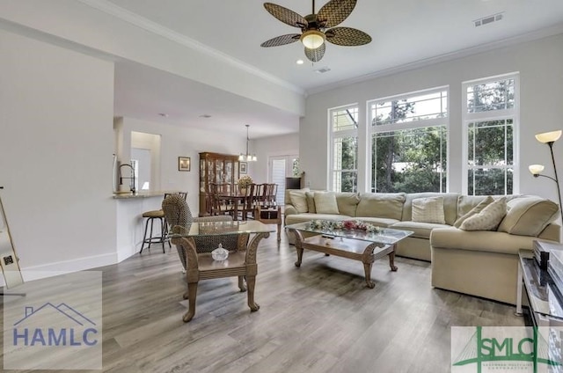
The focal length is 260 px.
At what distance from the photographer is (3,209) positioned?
8.32 feet

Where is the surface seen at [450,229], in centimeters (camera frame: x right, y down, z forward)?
(174, 44, 270)

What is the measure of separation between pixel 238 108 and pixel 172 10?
252 centimetres

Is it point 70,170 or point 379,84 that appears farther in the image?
point 379,84

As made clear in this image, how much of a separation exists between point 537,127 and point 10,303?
21.2 ft

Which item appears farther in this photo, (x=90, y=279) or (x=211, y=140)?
(x=211, y=140)

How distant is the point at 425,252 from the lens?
147 inches

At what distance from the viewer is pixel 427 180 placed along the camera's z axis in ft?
15.7

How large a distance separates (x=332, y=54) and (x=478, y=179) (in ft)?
10.3

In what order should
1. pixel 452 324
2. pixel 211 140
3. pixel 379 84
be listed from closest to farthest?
pixel 452 324, pixel 379 84, pixel 211 140

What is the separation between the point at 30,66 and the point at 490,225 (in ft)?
16.2

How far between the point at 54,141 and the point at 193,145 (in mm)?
5225

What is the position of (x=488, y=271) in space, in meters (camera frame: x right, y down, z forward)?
(1.94, 0.80, 2.47)

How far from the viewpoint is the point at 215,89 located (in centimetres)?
439

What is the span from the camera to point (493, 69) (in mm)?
4047

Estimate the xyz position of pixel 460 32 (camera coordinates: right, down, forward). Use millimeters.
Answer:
(2505, -2160, 3682)

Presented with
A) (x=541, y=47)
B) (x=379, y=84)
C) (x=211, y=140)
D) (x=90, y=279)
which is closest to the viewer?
(x=90, y=279)

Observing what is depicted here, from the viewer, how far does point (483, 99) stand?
4.25 m

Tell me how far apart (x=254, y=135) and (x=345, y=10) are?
6927 millimetres

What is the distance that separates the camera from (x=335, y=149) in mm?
5977

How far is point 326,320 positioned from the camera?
6.99 feet

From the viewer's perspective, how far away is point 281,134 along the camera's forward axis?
29.0 ft

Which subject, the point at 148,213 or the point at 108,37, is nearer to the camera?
the point at 108,37
